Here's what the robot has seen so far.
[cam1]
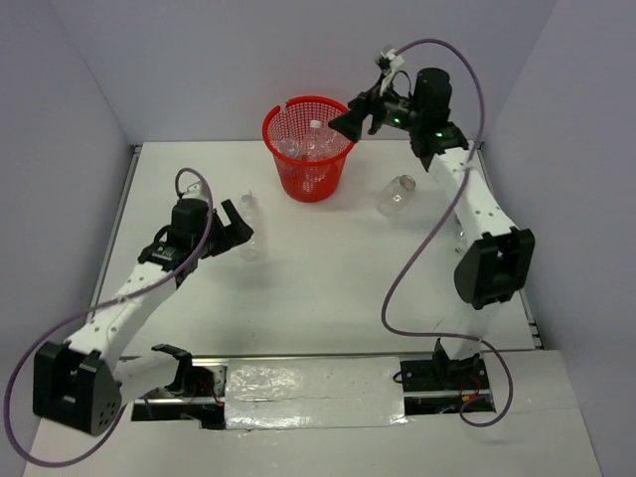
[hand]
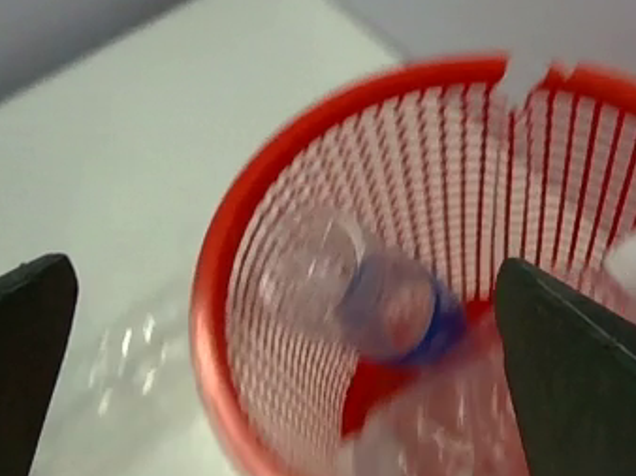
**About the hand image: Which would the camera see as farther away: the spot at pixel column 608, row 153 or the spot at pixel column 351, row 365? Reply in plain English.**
Checking the spot at pixel column 608, row 153 against the spot at pixel column 351, row 365, the farther from the camera turns out to be the spot at pixel column 351, row 365.

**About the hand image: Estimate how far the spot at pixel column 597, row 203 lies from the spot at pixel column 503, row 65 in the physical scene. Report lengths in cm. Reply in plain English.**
The 3D distance between the spot at pixel column 503, row 65 and the spot at pixel column 597, row 203 comes to 9.0 centimetres.

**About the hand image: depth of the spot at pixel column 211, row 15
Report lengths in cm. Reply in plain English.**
The range from the camera to the spot at pixel column 211, row 15 is 76.7 centimetres.

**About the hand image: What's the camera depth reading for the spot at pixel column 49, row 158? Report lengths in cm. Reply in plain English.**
The camera sees the spot at pixel column 49, row 158 at a depth of 69.5 centimetres.

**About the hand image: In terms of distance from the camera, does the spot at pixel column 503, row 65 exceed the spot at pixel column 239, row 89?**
no

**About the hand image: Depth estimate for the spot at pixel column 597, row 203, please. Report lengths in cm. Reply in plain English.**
The spot at pixel column 597, row 203 is at a depth of 38.6 centimetres.

